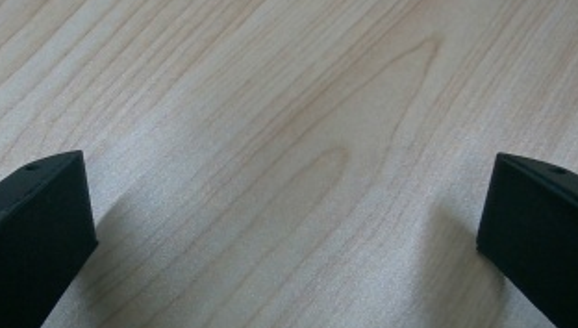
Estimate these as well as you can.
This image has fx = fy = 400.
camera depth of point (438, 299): 9.4 cm.
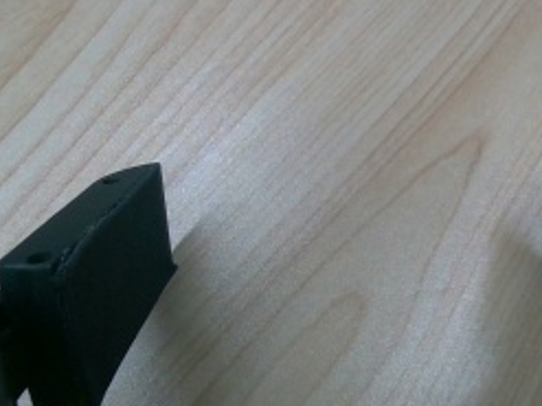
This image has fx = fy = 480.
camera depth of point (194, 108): 12.0 cm.
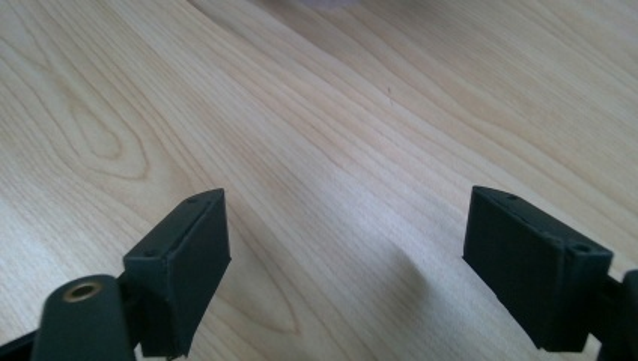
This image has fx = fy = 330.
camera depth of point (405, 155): 13.7 cm.
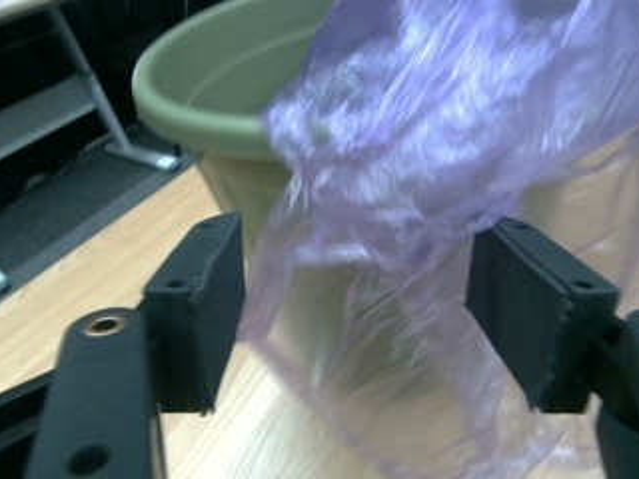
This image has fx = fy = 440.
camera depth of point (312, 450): 25.1 cm.
